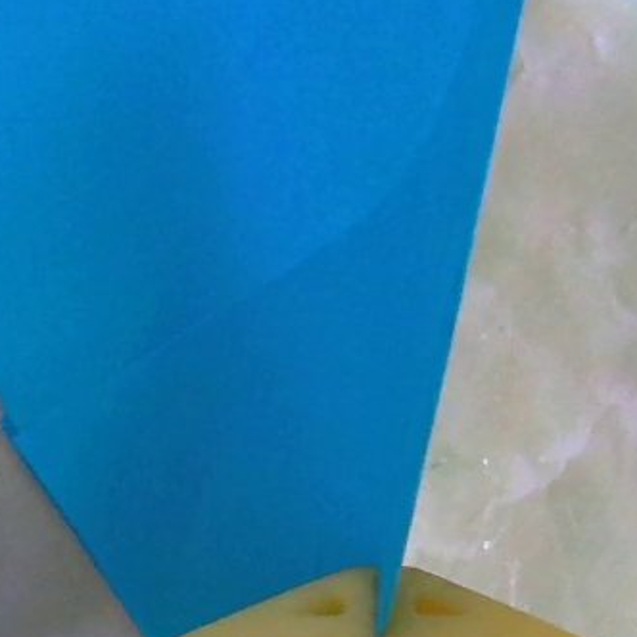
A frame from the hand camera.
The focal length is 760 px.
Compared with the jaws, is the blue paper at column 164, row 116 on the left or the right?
left
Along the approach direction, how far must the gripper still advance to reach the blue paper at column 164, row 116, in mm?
roughly 19 millimetres
